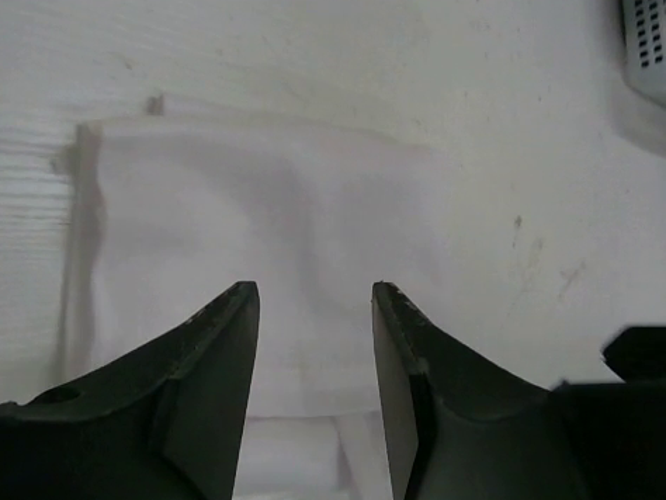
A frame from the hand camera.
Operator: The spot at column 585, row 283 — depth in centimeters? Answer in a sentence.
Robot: It's about 44.5 cm away.
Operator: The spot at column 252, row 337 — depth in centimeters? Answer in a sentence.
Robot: It's about 14.5 cm away.
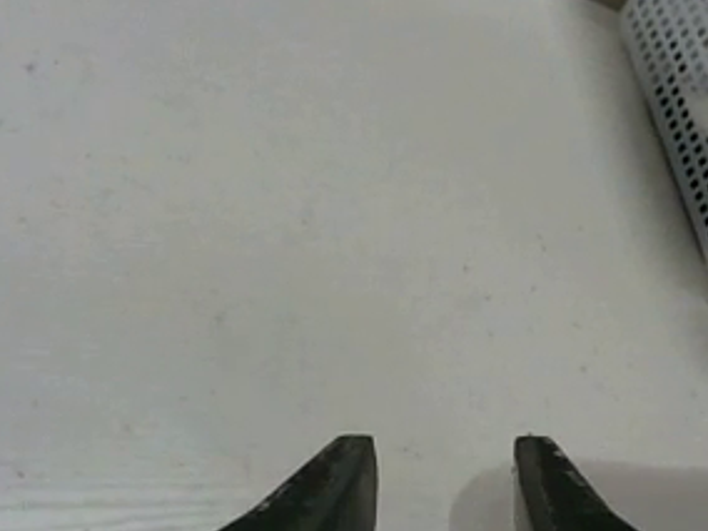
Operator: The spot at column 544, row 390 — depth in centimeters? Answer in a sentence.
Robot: It's about 52.3 cm away.
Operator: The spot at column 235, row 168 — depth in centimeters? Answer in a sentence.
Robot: It's about 46.8 cm away.
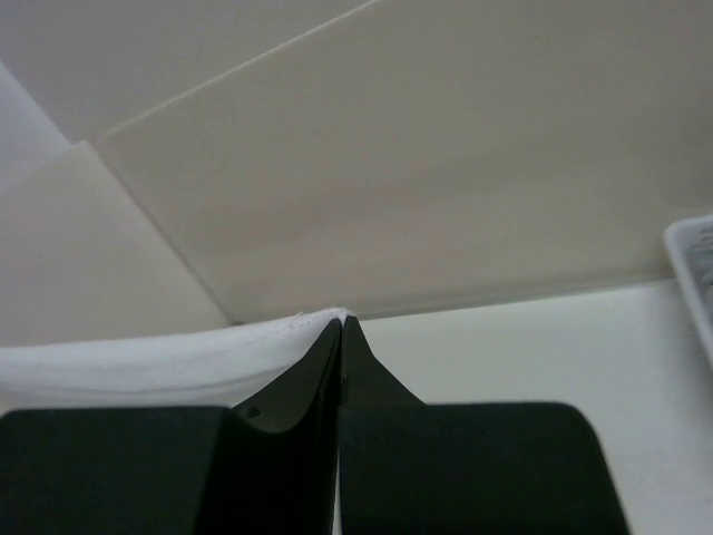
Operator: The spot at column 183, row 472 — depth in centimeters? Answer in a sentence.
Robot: It's about 3.1 cm away.
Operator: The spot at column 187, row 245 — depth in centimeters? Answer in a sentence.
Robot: It's about 100.7 cm away.
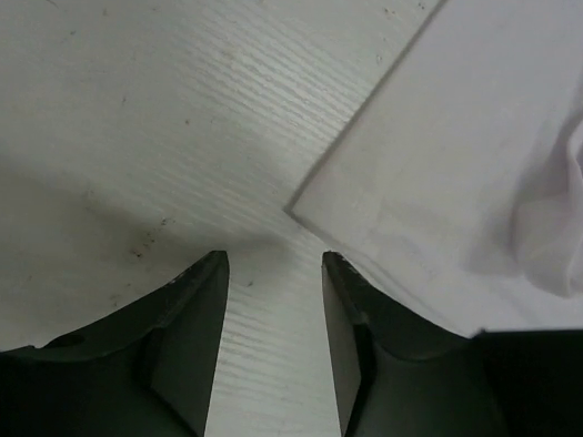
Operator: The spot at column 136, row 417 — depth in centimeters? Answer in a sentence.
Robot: It's about 6.5 cm away.
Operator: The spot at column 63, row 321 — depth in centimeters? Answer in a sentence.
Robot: It's about 13.7 cm away.
